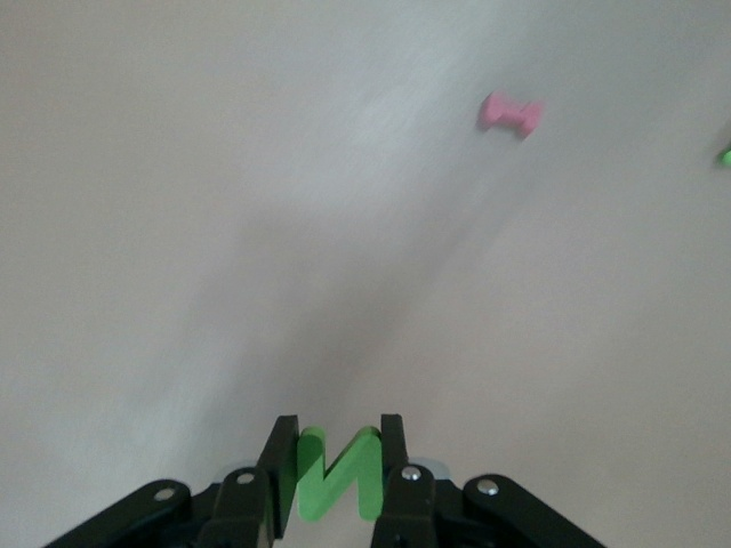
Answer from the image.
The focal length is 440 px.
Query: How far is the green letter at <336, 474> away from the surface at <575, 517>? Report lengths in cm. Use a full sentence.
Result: Measured point to point, the green letter at <336, 474> and the surface at <575, 517> are 19.1 centimetres apart.
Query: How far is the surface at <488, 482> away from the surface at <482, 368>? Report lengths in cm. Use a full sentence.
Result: Measured point to point, the surface at <488, 482> and the surface at <482, 368> are 14.4 centimetres apart.
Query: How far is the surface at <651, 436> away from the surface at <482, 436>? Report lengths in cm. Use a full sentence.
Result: Measured point to point, the surface at <651, 436> and the surface at <482, 436> are 9.9 centimetres apart.
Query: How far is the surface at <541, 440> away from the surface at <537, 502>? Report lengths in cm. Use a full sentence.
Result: Measured point to point, the surface at <541, 440> and the surface at <537, 502> are 17.0 centimetres apart.
